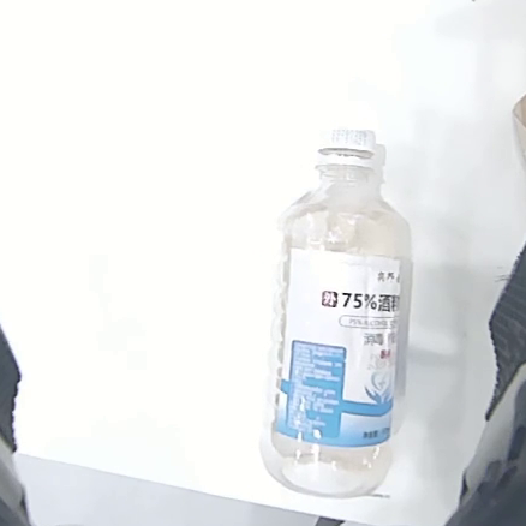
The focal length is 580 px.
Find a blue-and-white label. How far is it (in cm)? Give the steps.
Pixel: (344, 300)
Endpoints: (331, 444), (348, 254)
Span in pixels = √((348 − 331)² + (444 − 254)²) = 191 px
Physical span ≈ 8.8 cm
Depth = focal length × physical span ÷ span in pixels = 580 × 8.8 ÷ 191 = 26.7 cm
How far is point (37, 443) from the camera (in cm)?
36.8
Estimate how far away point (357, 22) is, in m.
0.336
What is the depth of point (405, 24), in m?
0.330
